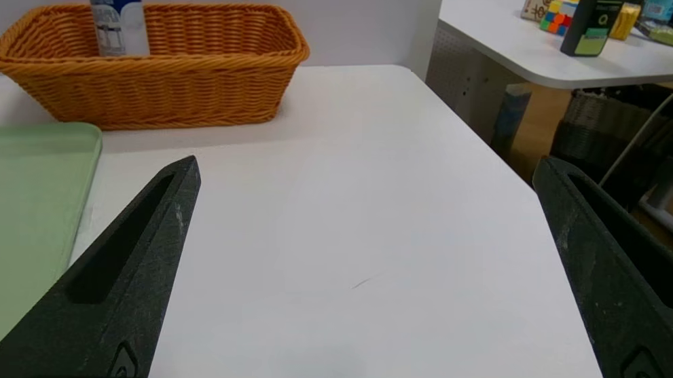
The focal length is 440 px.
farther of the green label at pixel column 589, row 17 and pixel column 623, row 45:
Pixel column 623, row 45
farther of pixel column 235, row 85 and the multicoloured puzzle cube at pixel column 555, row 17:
The multicoloured puzzle cube at pixel column 555, row 17
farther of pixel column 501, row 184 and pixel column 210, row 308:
Pixel column 501, row 184
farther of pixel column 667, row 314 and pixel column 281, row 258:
Pixel column 281, row 258
